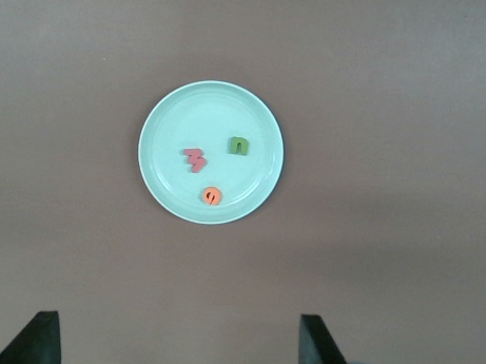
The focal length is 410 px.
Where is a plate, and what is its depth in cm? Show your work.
Pixel: (211, 120)
Opposite edges: (142, 129), (278, 174)
Span in the image = √((278 - 142)² + (174 - 129)²) = 143 px
True span ≈ 19.7 cm
Depth = focal length · true span / span in the image = 410 · 19.7 / 143 = 56.5 cm
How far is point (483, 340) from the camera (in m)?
0.640
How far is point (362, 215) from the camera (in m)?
0.600
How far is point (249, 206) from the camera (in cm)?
58.1
